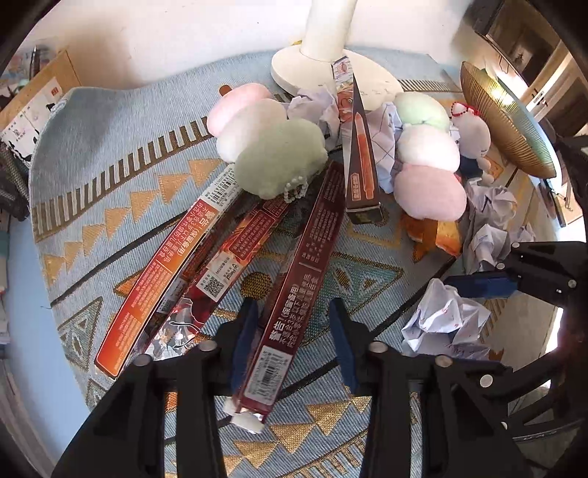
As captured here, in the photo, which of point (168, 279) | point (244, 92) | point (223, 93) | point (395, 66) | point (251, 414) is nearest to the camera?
point (251, 414)

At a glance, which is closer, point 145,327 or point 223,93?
point 145,327

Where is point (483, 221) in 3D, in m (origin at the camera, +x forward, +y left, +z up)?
(0.149, -0.173, 0.022)

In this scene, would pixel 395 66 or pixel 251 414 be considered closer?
pixel 251 414

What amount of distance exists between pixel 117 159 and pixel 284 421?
240 mm

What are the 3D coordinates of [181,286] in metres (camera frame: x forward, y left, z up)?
(0.113, 0.061, -0.022)

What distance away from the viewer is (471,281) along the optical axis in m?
0.114

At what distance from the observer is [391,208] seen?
6.27 inches

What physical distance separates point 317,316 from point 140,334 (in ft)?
0.335

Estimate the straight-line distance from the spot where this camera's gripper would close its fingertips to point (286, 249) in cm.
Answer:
3.4

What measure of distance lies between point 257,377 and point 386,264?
0.356ft

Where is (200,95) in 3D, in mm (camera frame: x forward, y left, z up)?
(175, 91, 150)

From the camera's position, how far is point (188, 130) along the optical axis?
16.0 cm

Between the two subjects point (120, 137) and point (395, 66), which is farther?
point (395, 66)

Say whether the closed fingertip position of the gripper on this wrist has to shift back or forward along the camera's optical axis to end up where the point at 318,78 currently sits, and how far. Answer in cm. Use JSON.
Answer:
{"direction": "forward", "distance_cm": 4.8}

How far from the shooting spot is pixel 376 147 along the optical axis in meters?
0.133

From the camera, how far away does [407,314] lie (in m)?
0.136

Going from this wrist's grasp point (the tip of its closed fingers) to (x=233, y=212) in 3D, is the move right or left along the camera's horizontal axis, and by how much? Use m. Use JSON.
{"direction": "left", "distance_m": 0.034}

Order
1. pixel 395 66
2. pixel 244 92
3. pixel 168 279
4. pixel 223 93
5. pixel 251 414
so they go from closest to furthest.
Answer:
pixel 251 414, pixel 168 279, pixel 244 92, pixel 223 93, pixel 395 66

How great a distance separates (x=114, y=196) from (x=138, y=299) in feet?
0.313

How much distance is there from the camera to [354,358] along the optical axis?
2.93 inches

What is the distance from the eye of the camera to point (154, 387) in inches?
2.24

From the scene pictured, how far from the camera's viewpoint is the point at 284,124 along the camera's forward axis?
10.5 centimetres

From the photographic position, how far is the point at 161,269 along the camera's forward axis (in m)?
0.107

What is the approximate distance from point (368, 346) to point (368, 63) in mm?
310

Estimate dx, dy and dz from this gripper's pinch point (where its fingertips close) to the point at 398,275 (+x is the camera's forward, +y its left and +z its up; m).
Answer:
(0.013, -0.074, 0.015)

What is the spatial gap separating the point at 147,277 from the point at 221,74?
0.222 m
